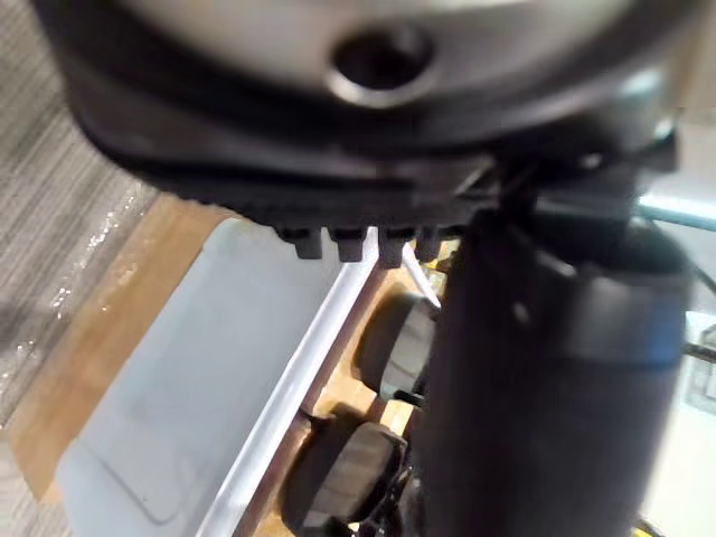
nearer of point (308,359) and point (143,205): point (308,359)
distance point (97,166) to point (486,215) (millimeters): 781
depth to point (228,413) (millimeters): 396
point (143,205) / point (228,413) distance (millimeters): 518
